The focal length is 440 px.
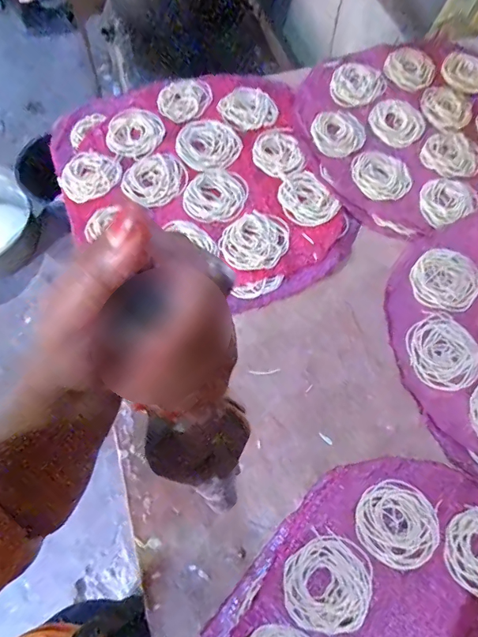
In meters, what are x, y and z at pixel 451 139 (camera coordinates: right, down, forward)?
(0.283, -0.239, 0.589)

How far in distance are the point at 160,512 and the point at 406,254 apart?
395 millimetres

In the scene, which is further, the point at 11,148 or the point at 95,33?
the point at 11,148

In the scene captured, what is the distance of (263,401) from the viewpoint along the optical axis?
18.29 inches

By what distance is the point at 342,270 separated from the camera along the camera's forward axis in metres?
0.520

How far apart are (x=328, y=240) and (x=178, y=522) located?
1.141 ft

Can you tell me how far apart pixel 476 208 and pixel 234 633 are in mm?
533

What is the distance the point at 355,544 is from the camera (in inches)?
16.09

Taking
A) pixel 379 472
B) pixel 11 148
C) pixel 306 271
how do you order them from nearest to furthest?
pixel 379 472 < pixel 306 271 < pixel 11 148

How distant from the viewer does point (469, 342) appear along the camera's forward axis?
1.586 ft

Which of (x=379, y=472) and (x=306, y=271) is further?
(x=306, y=271)

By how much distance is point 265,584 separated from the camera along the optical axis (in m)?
0.401

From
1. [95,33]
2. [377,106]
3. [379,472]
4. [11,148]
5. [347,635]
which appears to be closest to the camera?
[347,635]

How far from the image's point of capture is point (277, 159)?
0.569 m

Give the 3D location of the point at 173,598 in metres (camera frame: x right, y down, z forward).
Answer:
(-0.059, 0.254, 0.402)

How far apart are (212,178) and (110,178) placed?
12.6cm

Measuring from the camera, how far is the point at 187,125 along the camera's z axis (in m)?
0.590

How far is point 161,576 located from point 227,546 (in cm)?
6.5

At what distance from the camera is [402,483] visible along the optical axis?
42.9 centimetres

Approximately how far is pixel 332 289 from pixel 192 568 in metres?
0.321

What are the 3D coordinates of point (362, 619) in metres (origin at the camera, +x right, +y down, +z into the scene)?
(0.107, 0.262, 0.384)

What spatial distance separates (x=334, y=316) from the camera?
1.638 ft

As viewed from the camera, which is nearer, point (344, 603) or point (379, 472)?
point (344, 603)
